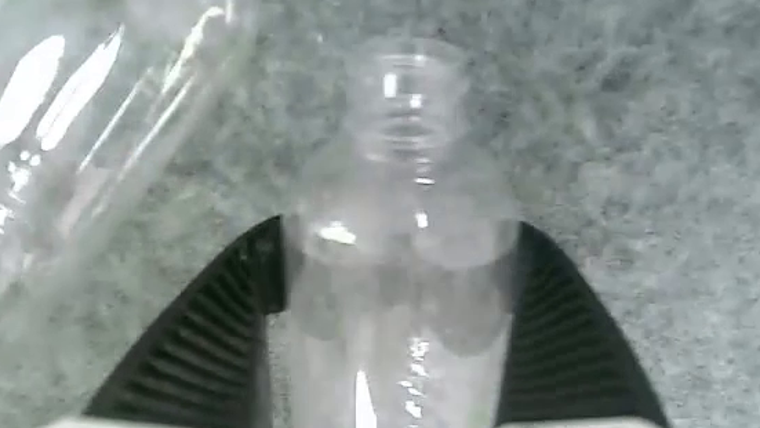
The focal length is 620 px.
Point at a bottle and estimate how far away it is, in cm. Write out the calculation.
Position in the image: (403, 220)
Edge pixels: (288, 253), (513, 253)
Apparent size = 513 − 288 = 225 px
True size ≈ 4.2 cm
Distance from the camera = focal length × true size / apparent size = 620 × 4.2 / 225 = 11.6 cm
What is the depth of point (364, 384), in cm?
12.5
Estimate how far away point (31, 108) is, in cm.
12.2
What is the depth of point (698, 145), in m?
0.12
